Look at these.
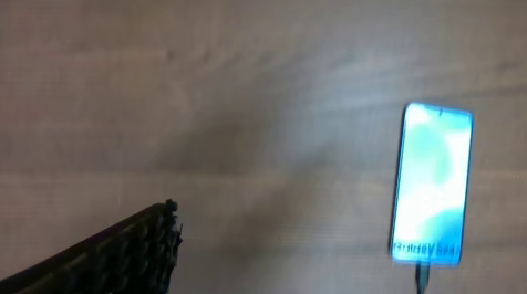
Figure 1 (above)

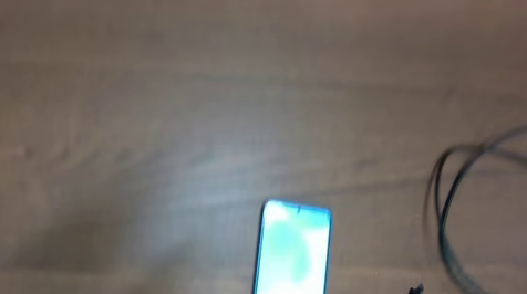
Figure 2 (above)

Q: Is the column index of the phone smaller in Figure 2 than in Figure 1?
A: yes
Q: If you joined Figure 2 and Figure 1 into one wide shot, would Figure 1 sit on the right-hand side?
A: no
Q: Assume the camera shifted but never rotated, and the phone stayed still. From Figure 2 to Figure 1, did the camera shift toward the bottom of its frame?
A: yes
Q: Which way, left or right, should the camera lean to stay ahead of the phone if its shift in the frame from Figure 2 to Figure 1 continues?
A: right
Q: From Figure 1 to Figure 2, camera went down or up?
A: up
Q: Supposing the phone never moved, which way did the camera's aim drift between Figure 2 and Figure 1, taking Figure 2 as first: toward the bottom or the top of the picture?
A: the bottom
